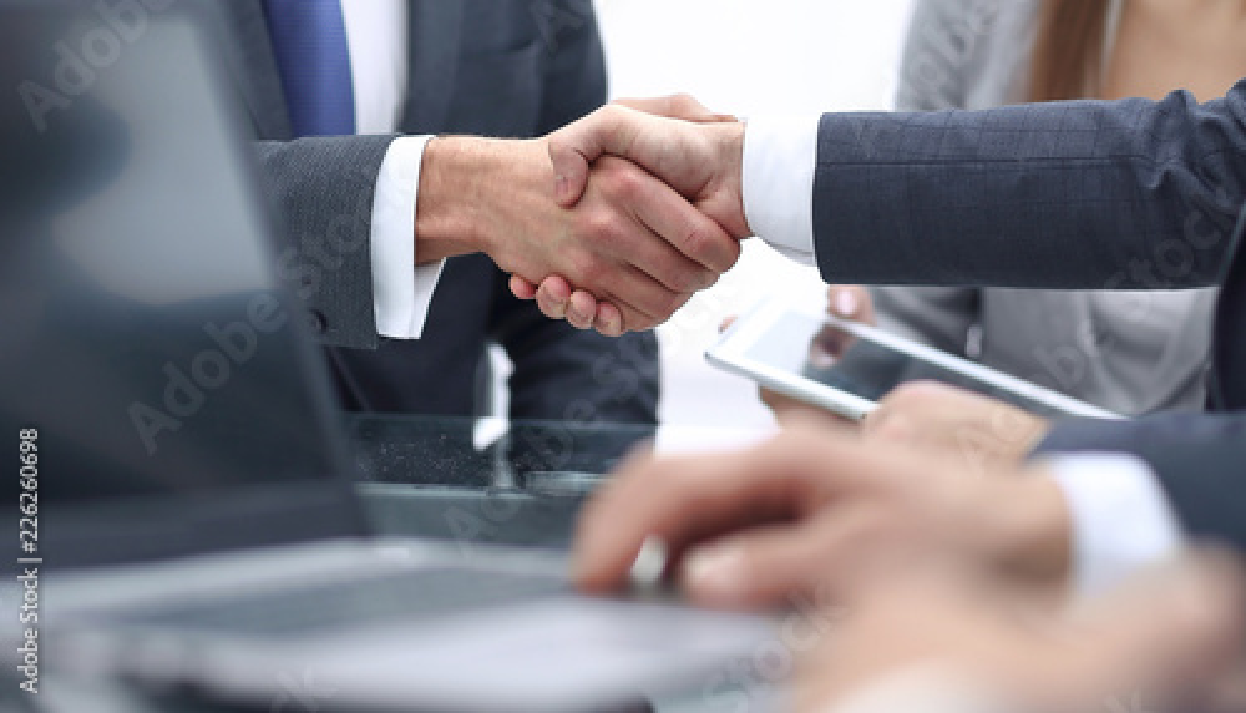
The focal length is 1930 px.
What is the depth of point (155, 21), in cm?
66.0
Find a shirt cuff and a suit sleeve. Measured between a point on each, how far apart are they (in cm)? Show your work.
Shirt cuff: at (399, 245), depth ≈ 99.3 cm
Suit sleeve: at (327, 230), depth ≈ 98.2 cm
Offset across the image ≈ 3.6 cm
Depth offset = 99.3 - 98.2 = 1.1 cm
Total distance = sqrt(offset across the image^2 + depth offset^2) = sqrt(3.6^2 + 1.1^2) = 3.8 cm
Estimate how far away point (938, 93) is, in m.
1.235
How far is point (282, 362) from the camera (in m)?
0.648
